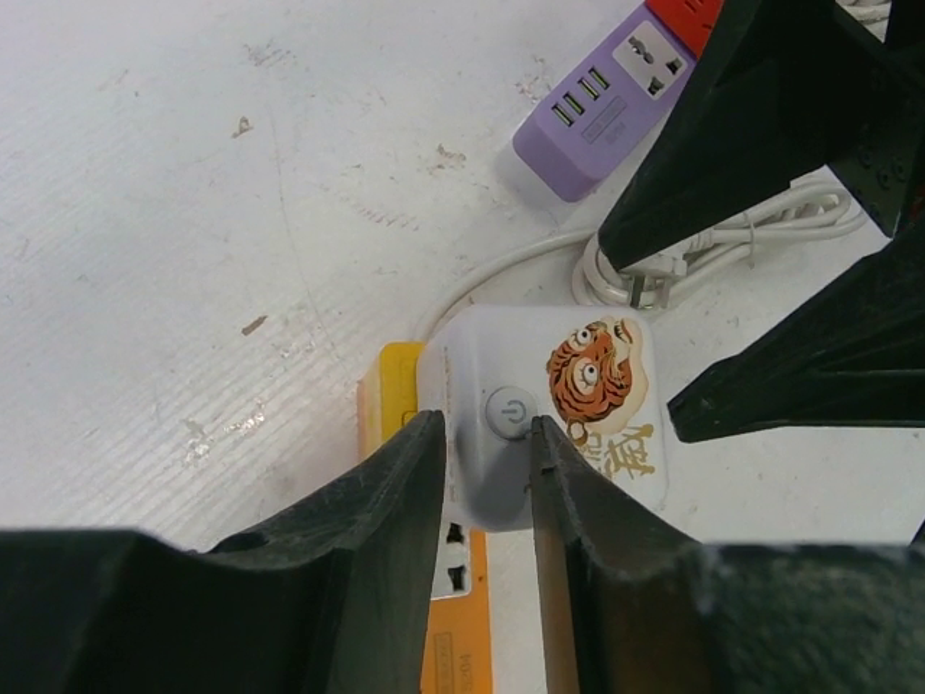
If someone wrongly assumed the purple power strip at [590, 122] and the orange power strip at [390, 393] were equally far from the camera, would they overestimate or underestimate how big the orange power strip at [390, 393] is compared with the purple power strip at [590, 122]? Overestimate.
Swiping the purple power strip at [590, 122] away from the gripper: right or left, from the camera's view? Right.
Suppose one were moved onto the camera's line of sight to the other, both keeping their distances. Which of the purple power strip at [590, 122] or the orange power strip at [390, 393] would be blocked? The purple power strip.
Going sideways from the right border of the picture to the purple power strip at [590, 122], would the path cross the orange power strip at [390, 393]'s horizontal position? No.
